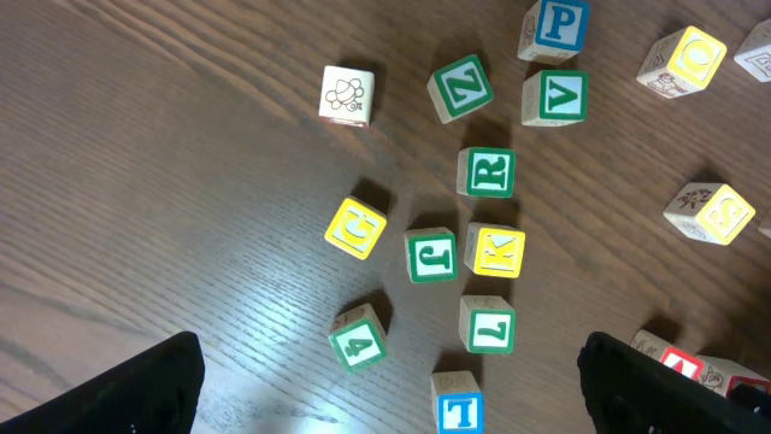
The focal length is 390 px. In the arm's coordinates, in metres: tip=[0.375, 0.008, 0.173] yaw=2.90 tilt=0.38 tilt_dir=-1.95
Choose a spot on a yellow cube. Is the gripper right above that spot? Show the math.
Yellow cube: at (357, 227)
Spot straight below the gripper: (372, 251)
Offset right in the picture: about -0.010 m
Offset up in the picture: about 0.016 m
Picture right, in the arm's axes = (cos(yaw), sin(yaw)) = (cos(2.90), sin(2.90)) = (-0.971, 0.239)
Picture up, in the arm's axes = (-sin(yaw), cos(yaw)) = (-0.239, -0.971)
Move = offset right * picture right + offset up * picture up = -0.010 * (-0.971, 0.239) + 0.016 * (-0.239, -0.971) = (0.006, -0.018) m
Target = tip + move = (0.375, 0.008) + (0.006, -0.018) = (0.381, -0.010) m
Distance to move = sqrt(0.006^2 + (-0.018)^2) = 0.019 m
Lined up (within 0.02 m)? 0.019 < 0.02, so yes
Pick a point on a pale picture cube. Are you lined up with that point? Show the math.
Pale picture cube: at (346, 83)
Spot straight below the gripper: (372, 251)
Offset right in the picture: about -0.017 m
Offset up in the picture: about 0.103 m
Picture right, in the arm's axes = (cos(yaw), sin(yaw)) = (cos(2.90), sin(2.90)) = (-0.971, 0.239)
Picture up, in the arm's axes = (-sin(yaw), cos(yaw)) = (-0.239, -0.971)
Move = offset right * picture right + offset up * picture up = -0.017 * (-0.971, 0.239) + 0.103 * (-0.239, -0.971) = (-0.008, -0.104) m
Target = tip + move = (0.375, 0.008) + (-0.008, -0.104) = (0.367, -0.096) m
Distance to move = sqrt((-0.008)^2 + (-0.104)^2) = 0.104 m
Lined up (within 0.02 m)? 0.104 >= 0.02, so no
